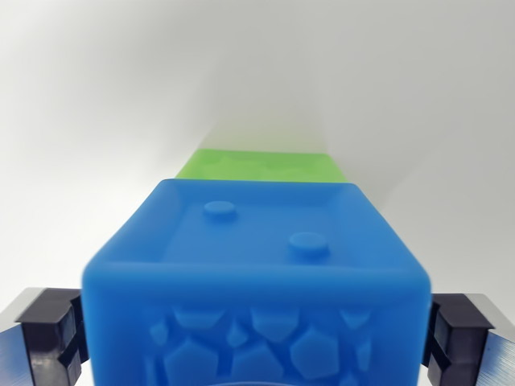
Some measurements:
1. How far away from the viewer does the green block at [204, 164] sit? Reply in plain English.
The distance between the lens and the green block at [204, 164] is 0.14 m.
